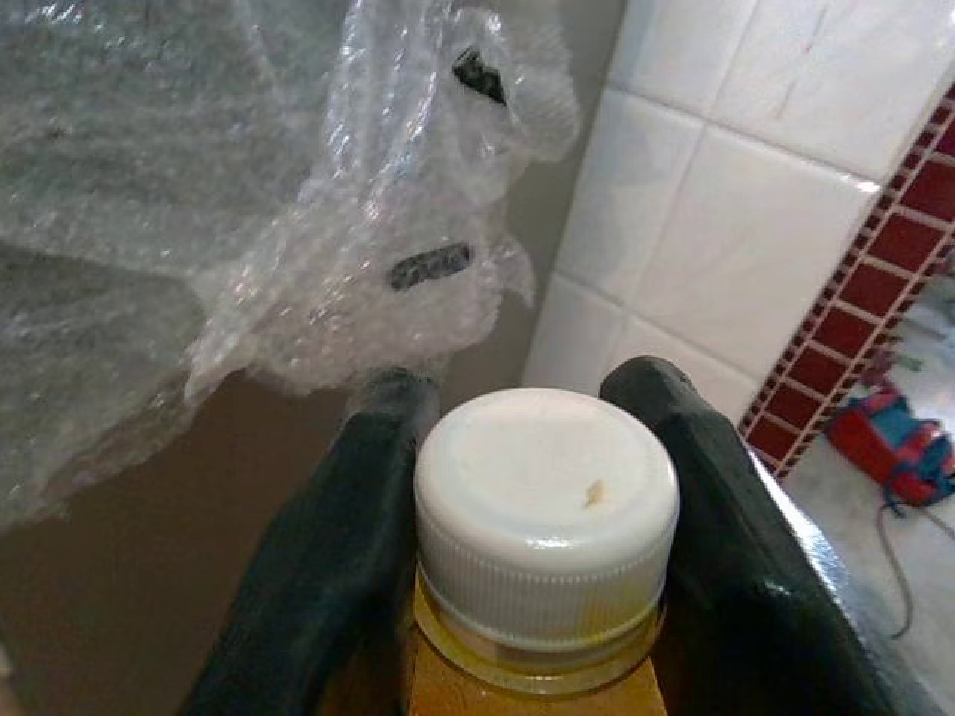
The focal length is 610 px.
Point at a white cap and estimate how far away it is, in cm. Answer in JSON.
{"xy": [548, 498], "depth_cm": 6.1}
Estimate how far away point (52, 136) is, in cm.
19.5
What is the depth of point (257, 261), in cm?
24.7
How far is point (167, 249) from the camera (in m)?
0.231
